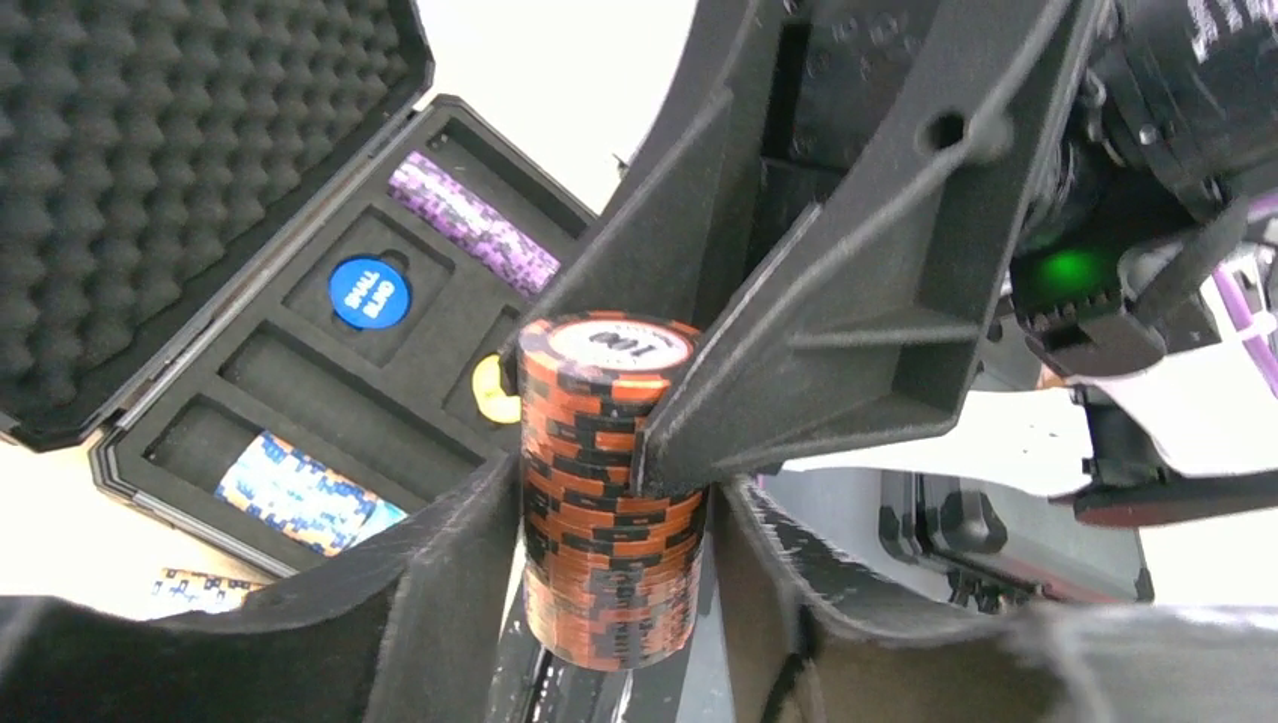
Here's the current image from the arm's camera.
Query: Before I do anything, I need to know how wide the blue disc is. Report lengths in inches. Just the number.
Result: 1.9
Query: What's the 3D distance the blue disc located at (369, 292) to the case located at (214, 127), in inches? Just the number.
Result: 4.7
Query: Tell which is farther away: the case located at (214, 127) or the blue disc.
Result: blue disc
